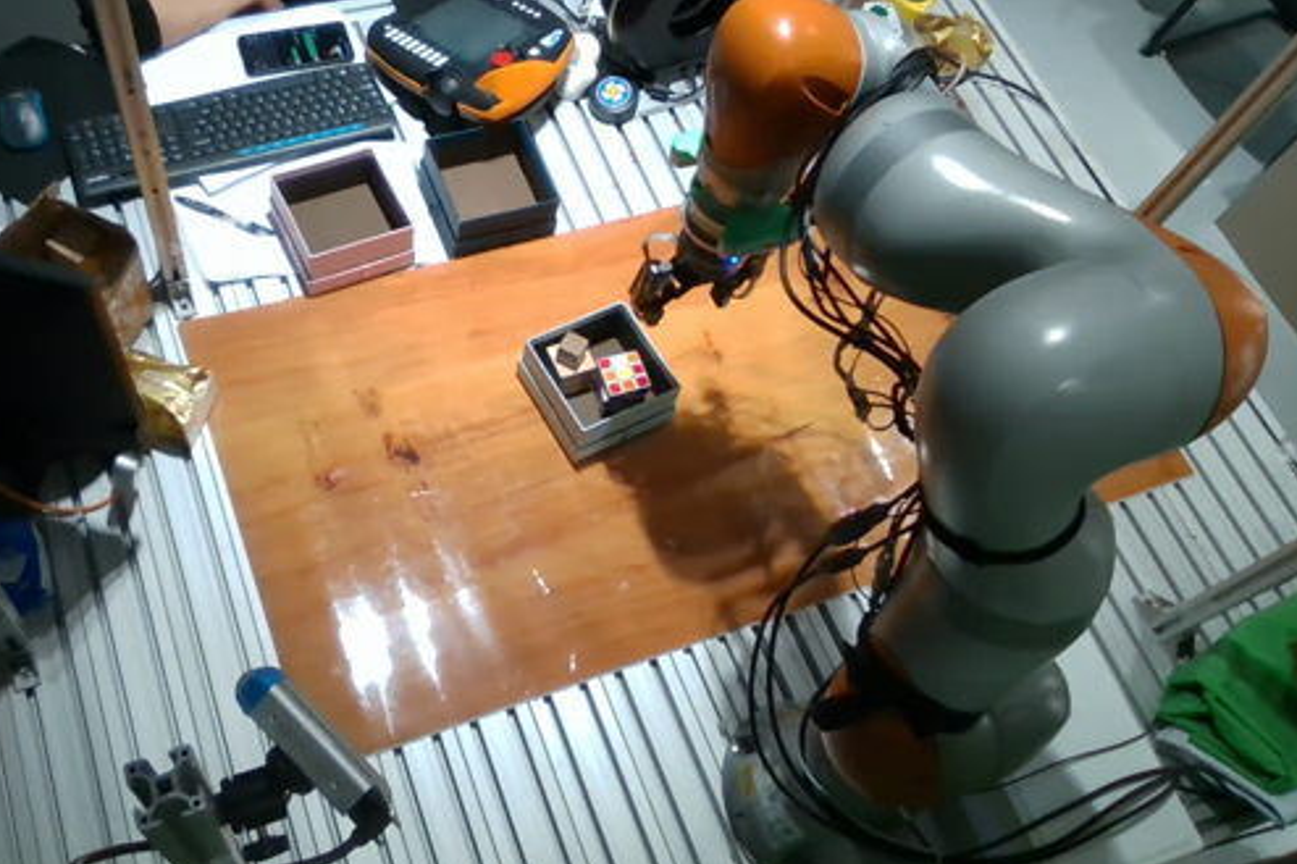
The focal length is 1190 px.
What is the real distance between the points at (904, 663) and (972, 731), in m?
0.072
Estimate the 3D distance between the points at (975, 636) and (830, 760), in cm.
18.1
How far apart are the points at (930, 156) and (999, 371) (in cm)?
20.0
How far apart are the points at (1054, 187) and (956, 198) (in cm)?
6.3
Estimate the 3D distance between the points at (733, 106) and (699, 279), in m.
0.276
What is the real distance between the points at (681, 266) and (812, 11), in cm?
33.0
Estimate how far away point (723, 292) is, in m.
1.336
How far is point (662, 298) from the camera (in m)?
1.272
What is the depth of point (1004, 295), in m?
0.735
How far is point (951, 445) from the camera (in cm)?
73.4
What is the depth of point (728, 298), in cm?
132.7
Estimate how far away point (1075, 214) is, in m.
0.787
